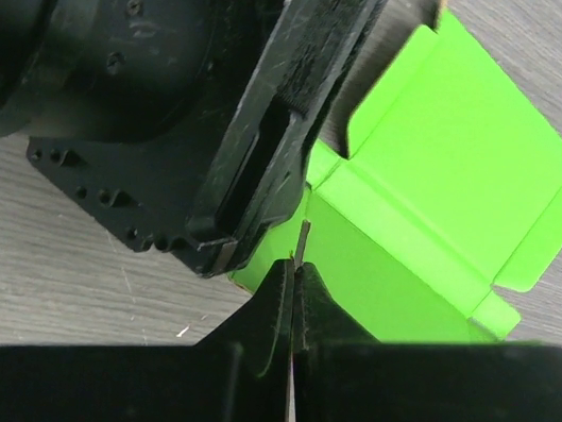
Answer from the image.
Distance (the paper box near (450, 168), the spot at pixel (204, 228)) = 17.9 centimeters.
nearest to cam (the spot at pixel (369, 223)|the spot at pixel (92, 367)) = The spot at pixel (92, 367).
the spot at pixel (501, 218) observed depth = 25.8 centimeters.
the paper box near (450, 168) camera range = 24.4 centimeters.
